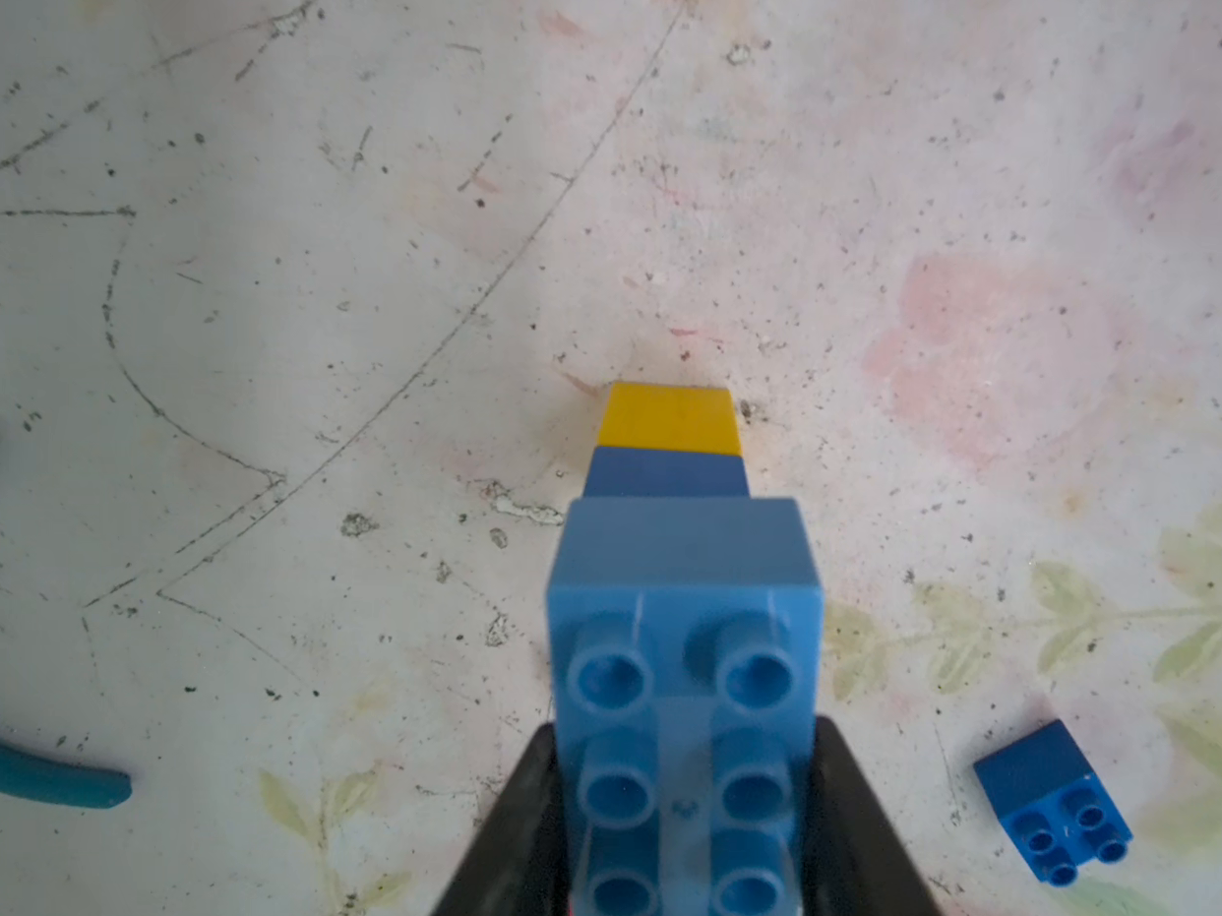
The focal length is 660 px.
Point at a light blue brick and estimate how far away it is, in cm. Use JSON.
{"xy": [681, 587], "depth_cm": 7.4}
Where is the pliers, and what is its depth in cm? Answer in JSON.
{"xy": [44, 780], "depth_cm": 20.8}
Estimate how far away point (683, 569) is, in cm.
7.7
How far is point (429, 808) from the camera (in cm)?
22.2
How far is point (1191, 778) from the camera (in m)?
0.22
